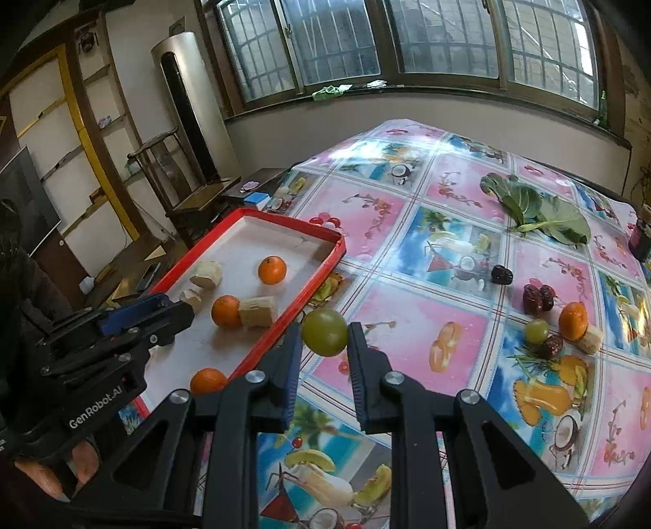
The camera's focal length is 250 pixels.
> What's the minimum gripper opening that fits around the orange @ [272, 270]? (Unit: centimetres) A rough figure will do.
3 centimetres
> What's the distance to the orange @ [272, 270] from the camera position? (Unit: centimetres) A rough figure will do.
28 centimetres
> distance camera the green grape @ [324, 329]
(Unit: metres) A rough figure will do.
0.11 metres
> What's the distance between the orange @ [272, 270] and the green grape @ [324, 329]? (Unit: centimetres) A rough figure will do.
18 centimetres
